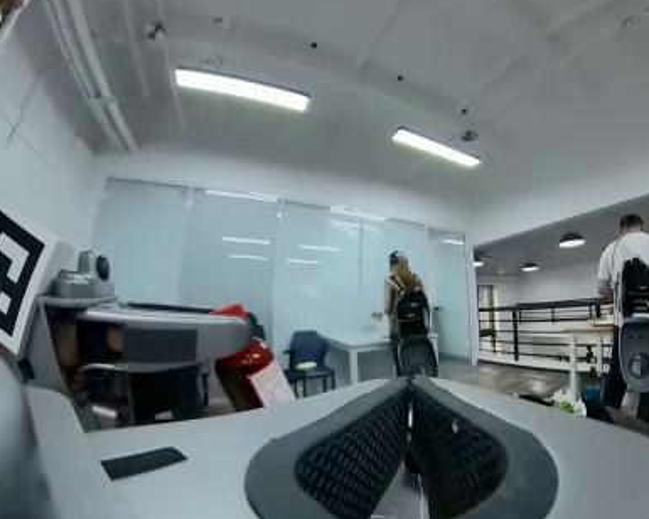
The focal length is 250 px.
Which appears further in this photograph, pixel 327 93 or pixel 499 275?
pixel 499 275

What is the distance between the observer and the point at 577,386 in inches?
56.42

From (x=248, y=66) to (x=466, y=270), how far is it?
4.364 m

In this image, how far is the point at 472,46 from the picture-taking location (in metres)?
1.905

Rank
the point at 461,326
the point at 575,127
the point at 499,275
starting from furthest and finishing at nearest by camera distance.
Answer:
the point at 499,275 → the point at 461,326 → the point at 575,127

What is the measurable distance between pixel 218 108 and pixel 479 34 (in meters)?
3.331

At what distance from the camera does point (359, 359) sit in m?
3.154

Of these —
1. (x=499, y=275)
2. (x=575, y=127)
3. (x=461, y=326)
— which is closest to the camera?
(x=575, y=127)

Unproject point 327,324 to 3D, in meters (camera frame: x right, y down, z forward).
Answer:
(0.023, 0.791, 3.134)

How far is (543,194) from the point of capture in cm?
261.7

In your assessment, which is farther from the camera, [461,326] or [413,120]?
[461,326]

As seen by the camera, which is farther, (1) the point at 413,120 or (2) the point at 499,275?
(2) the point at 499,275

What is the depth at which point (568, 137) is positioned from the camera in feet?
7.124

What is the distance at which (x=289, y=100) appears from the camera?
220.9 centimetres

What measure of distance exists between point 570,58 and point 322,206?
313.7 cm

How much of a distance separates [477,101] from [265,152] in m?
2.943

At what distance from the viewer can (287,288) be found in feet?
10.224

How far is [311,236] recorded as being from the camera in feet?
10.895

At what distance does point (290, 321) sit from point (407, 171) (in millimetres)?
2634

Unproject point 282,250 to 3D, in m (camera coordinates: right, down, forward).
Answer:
(-0.512, -0.111, 3.199)

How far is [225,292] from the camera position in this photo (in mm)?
2953

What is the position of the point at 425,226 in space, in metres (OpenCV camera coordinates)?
(1.560, -0.526, 3.743)

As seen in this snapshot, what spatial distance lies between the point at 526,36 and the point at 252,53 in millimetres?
2886
